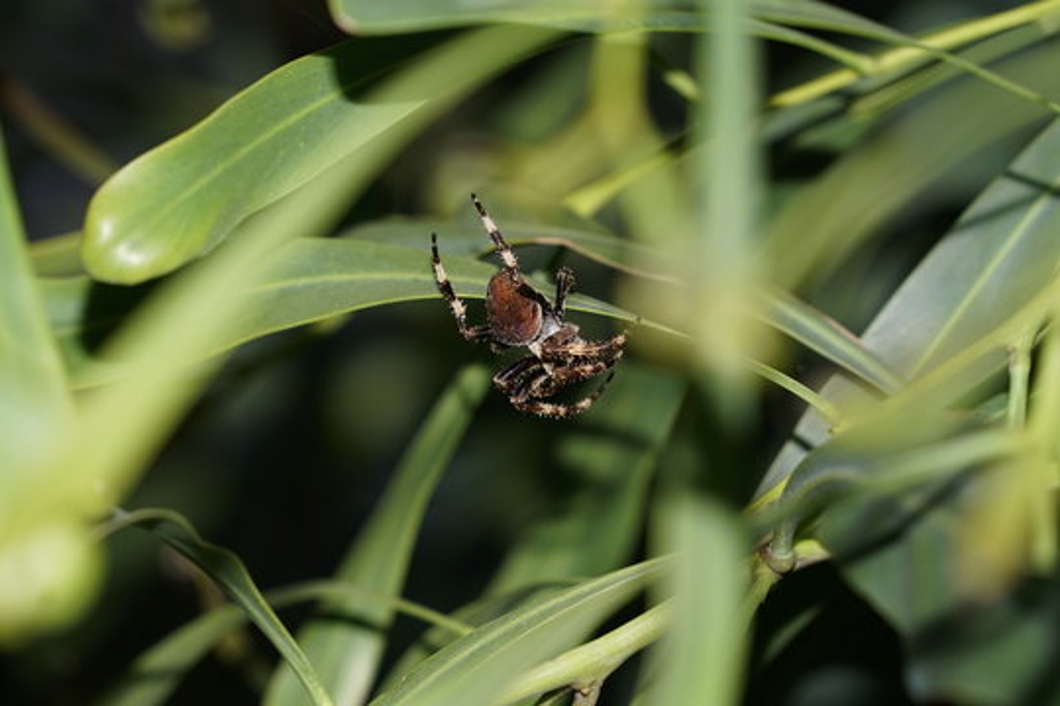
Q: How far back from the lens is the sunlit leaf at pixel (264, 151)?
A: From the viewpoint of this photo, the sunlit leaf at pixel (264, 151) is 209 millimetres away.
